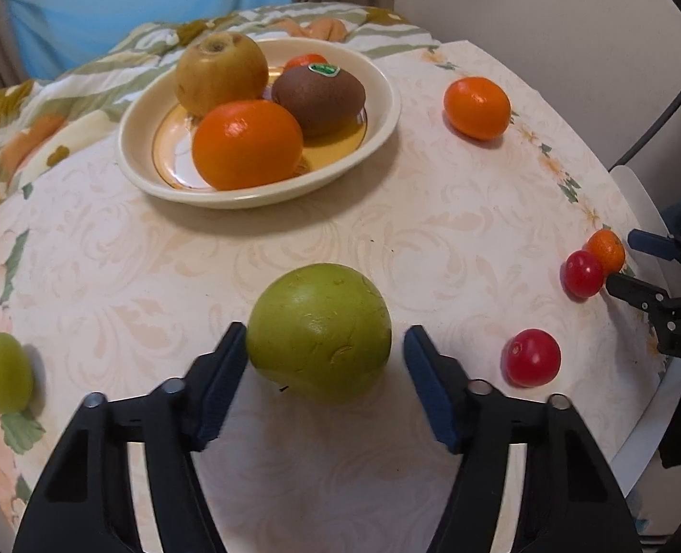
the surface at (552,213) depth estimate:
7 inches
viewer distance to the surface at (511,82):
10 inches
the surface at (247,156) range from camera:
5 inches
